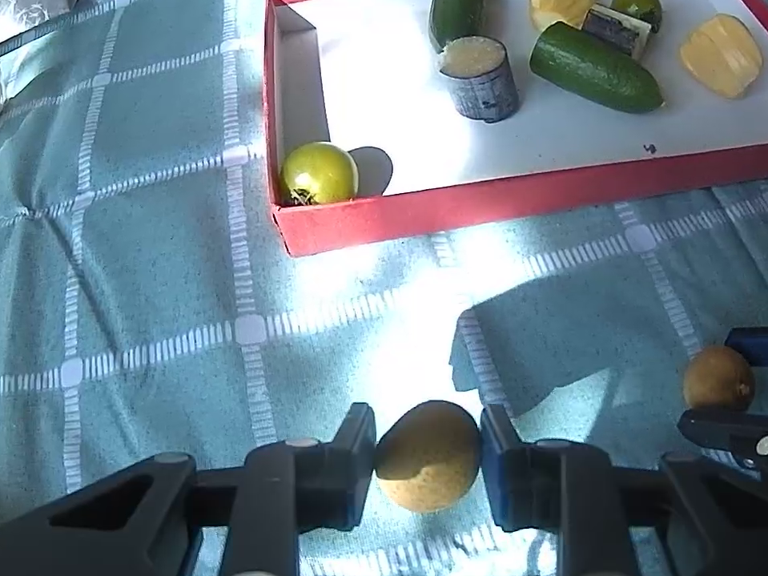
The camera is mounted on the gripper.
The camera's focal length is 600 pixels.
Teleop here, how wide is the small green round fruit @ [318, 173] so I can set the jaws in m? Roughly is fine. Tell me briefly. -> The real width of the small green round fruit @ [318, 173] is roughly 0.03 m.
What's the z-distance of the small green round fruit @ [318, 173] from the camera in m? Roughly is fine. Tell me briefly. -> The small green round fruit @ [318, 173] sits 0.25 m from the camera.
